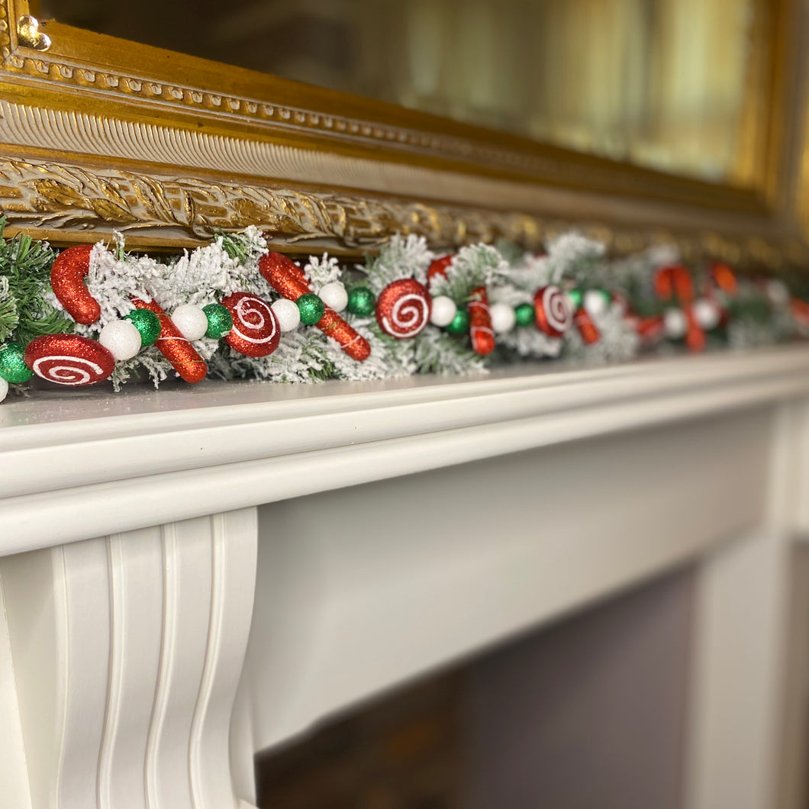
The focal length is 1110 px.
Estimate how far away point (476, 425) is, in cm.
80.7
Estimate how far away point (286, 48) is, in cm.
88.7
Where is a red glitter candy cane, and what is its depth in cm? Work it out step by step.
Position in the image: (301, 286)
Edges: (262, 256), (367, 358)
Size in the image = sqrt((367 - 262)**2 + (358 - 256)**2) = 146 px
True size ~ 10.8 cm
Distance from the camera = focal length * true size / size in the image = 1110 * 10.8 / 146 = 82.1 cm
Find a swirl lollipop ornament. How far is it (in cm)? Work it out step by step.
Position in the image: (252, 325)
Edges: (235, 292), (266, 356)
Size in the image = sqrt((266 - 235)**2 + (356 - 292)**2) = 71 px
True size ~ 5.0 cm
Distance from the camera = focal length * true size / size in the image = 1110 * 5.0 / 71 = 78.2 cm
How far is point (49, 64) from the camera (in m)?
0.746
